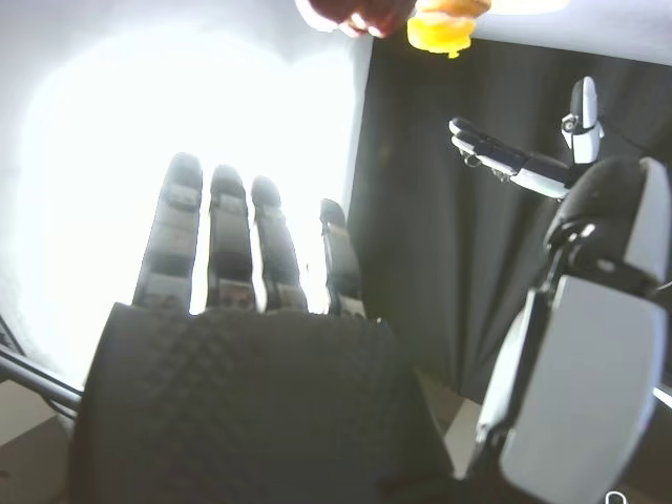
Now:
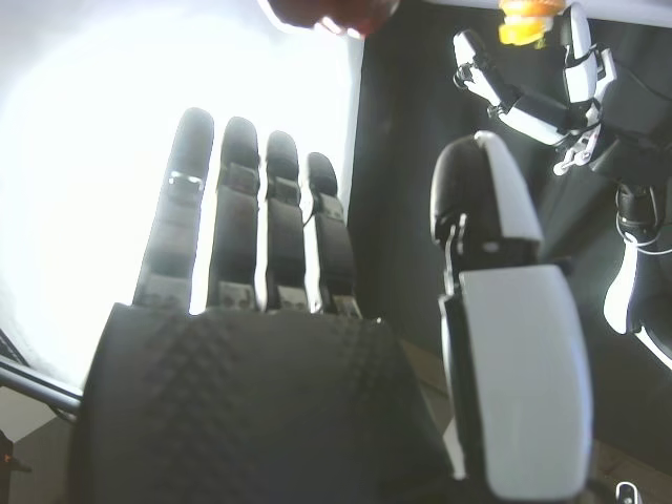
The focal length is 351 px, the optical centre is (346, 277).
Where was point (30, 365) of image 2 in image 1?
[27, 356]
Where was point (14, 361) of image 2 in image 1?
[12, 351]
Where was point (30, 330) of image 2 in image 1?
[31, 319]
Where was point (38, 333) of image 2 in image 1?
[38, 323]
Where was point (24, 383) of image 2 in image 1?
[20, 372]
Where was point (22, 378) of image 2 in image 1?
[18, 367]
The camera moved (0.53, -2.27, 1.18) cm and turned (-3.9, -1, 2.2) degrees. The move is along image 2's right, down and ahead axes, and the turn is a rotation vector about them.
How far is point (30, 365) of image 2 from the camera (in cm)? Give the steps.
Same point in image 1: (27, 356)
Lens distortion: too large to triangulate
Estimated depth ≈ 36.3 cm
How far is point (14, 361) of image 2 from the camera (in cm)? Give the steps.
Same point in image 1: (12, 351)
Lens distortion: too large to triangulate
Estimated depth ≈ 35.2 cm
